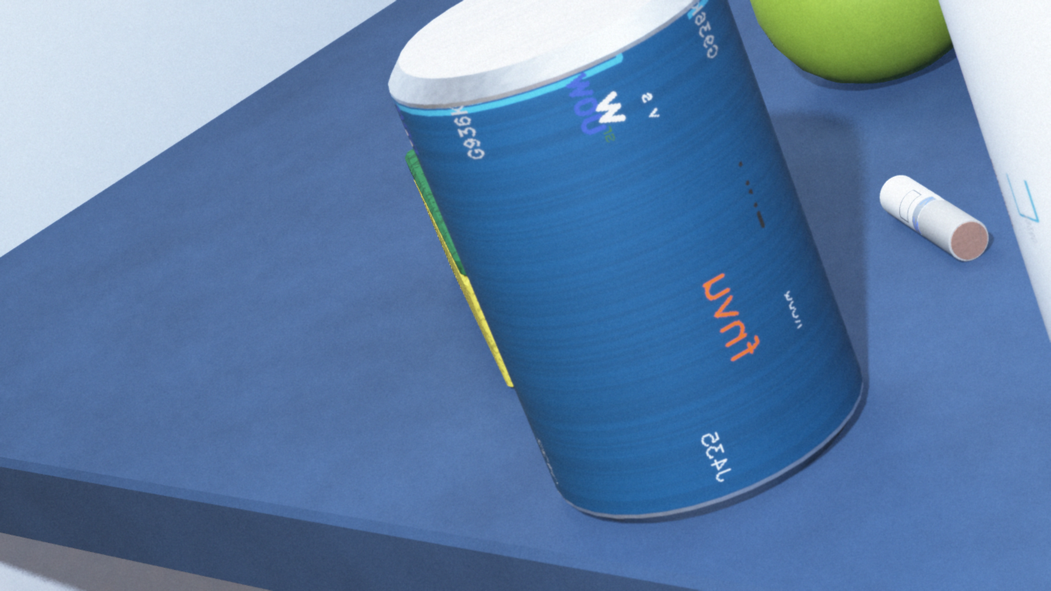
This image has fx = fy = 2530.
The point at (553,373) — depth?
21.2 inches

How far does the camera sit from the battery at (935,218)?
24.3 inches

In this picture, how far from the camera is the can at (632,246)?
20.4 inches

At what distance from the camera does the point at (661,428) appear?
21.1 inches

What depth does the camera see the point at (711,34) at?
20.5 inches

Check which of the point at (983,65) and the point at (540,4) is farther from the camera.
the point at (540,4)

